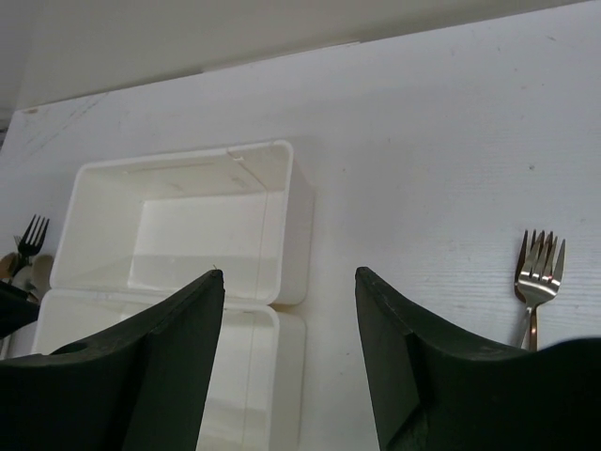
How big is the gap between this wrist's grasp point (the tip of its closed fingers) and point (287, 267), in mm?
159

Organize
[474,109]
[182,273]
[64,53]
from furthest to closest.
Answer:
[64,53], [182,273], [474,109]

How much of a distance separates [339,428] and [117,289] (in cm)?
29.8

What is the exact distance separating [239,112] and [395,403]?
1.452ft

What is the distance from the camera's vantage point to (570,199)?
12.18 inches

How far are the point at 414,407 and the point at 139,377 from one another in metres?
0.05

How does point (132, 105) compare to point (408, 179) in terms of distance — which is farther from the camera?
point (132, 105)

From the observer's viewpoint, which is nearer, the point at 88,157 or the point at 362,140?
the point at 362,140

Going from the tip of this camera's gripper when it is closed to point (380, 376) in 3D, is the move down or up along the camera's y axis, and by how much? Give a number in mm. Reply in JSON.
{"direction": "down", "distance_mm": 21}

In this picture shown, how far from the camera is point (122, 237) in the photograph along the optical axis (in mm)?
455

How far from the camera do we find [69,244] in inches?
15.64

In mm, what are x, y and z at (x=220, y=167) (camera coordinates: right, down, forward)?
(-82, -60, 371)

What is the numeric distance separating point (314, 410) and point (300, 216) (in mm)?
179

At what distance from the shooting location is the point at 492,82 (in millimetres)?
361

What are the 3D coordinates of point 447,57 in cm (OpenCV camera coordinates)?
(15.3, -17.9, 38.6)

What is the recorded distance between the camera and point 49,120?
24.90 inches

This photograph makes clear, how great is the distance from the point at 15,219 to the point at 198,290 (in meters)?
0.64

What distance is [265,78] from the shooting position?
1.547 feet

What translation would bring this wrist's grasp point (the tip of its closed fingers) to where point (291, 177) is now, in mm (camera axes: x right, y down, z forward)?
(-4, -62, 165)

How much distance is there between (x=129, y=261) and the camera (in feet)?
1.51

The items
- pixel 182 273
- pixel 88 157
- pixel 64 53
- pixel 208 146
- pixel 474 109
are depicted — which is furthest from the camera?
pixel 88 157

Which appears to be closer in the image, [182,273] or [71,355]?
[71,355]

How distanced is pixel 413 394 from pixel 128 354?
2.17 inches

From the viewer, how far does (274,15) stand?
41.8cm

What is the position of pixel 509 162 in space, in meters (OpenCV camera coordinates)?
(0.189, -0.060, 0.336)

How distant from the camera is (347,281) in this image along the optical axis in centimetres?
36.1

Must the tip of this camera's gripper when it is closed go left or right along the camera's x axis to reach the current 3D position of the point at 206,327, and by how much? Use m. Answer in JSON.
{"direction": "left", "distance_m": 0.026}
